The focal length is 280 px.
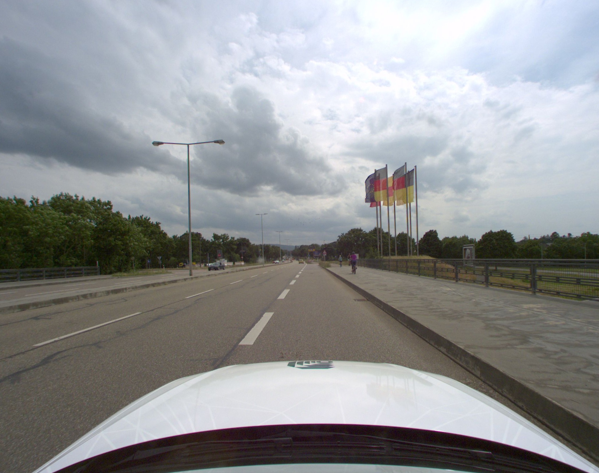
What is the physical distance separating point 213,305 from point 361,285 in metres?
6.87

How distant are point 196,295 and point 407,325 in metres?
8.80

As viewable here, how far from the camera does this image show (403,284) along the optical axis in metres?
12.3

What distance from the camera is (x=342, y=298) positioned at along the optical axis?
10333mm

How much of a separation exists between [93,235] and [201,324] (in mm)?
34513

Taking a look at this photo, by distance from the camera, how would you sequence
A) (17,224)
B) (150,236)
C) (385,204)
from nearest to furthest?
(17,224) < (385,204) < (150,236)

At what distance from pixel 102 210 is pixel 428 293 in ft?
124

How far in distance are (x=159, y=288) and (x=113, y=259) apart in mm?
28565

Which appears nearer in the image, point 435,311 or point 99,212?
point 435,311

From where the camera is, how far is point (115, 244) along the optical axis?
116ft

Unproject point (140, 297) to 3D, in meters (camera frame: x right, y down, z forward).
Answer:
(-6.22, 2.41, 10.92)

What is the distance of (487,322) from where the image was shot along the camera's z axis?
17.1 feet

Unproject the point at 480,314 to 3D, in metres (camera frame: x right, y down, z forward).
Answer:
(3.99, 1.70, 5.89)

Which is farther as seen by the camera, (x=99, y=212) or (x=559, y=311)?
(x=99, y=212)

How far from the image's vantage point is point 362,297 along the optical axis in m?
10.5

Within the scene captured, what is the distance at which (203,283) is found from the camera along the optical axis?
54.7 feet

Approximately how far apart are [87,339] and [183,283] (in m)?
12.0

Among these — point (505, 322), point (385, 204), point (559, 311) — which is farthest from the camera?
point (385, 204)

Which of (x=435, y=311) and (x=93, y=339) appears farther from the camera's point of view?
(x=435, y=311)

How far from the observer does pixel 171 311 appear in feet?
26.9

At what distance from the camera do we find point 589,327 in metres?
4.52

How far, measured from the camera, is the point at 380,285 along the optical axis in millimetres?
12359

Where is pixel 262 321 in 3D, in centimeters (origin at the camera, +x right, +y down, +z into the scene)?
(-91, 210, 684)
